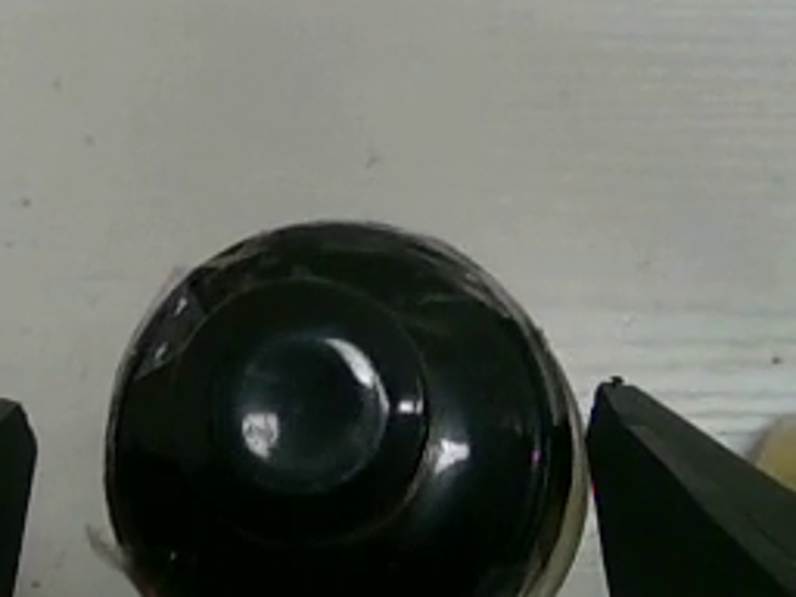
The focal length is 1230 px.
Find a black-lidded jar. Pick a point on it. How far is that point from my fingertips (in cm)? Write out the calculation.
Where the fingertips would meet: pixel (306, 421), depth ≈ 14.9 cm
Black-lidded jar: pixel (346, 439), depth ≈ 11.2 cm
Ahead = object depth - fingertip depth = 11.2 - 14.9 = -3.7 cm
Right of the fingertips ≈ 0.5 cm
Down from the fingertips ≈ -0.3 cm
Distance = √(ahead² + right² + down²) = √((-3.7)² + 0.5² + (-0.3)²) = 3.7 cm
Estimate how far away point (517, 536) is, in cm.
13.3
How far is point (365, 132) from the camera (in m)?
0.270
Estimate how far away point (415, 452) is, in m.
0.115
